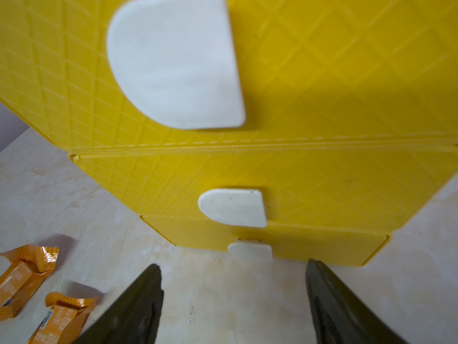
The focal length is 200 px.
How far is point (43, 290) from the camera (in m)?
0.229
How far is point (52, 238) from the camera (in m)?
0.272
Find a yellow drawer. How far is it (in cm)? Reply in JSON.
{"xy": [337, 247], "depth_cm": 15.0}
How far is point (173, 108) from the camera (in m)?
0.063
